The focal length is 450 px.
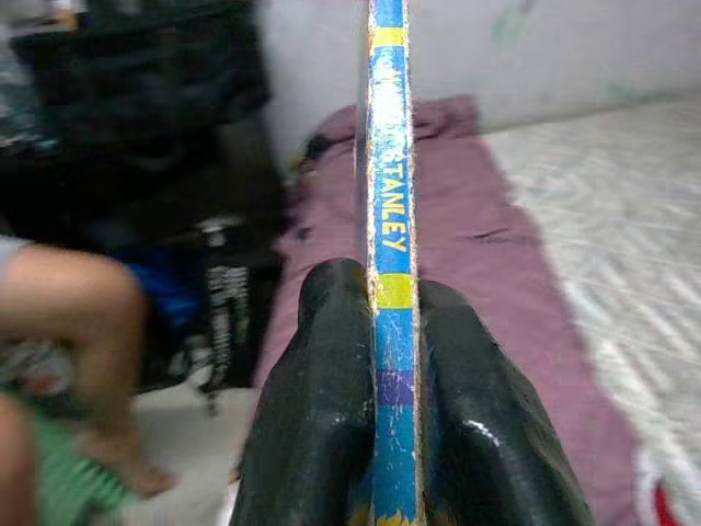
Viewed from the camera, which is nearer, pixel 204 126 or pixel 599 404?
pixel 599 404

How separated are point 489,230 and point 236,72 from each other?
599mm

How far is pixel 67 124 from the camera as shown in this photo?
91.9 cm

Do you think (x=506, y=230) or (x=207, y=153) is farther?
(x=207, y=153)

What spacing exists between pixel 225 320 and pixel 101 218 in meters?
0.377

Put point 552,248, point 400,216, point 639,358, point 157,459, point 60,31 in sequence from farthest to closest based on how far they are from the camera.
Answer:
point 157,459, point 60,31, point 552,248, point 639,358, point 400,216

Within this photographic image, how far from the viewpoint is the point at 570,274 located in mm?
669

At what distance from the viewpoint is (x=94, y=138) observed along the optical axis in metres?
0.922

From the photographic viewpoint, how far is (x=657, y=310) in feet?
1.875

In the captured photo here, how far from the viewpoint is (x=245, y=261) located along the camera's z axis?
1.039 meters

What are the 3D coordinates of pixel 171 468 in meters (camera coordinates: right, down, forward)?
(-0.401, 0.458, 0.986)

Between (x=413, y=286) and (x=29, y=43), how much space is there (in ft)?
3.623

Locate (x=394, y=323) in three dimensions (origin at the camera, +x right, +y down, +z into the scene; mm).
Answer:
(7, 10, 76)

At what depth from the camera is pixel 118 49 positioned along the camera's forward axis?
866mm

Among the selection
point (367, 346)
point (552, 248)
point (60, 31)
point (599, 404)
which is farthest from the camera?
point (60, 31)

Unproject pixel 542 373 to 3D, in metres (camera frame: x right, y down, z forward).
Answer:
(0.210, 0.121, 0.484)

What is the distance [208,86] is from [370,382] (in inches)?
37.36

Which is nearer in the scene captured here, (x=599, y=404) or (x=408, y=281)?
(x=408, y=281)

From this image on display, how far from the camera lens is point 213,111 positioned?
0.900 metres

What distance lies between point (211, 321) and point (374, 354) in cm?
106.1

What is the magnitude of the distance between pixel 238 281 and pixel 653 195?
86.3 centimetres

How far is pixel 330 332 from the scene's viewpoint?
67 mm

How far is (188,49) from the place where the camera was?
867mm
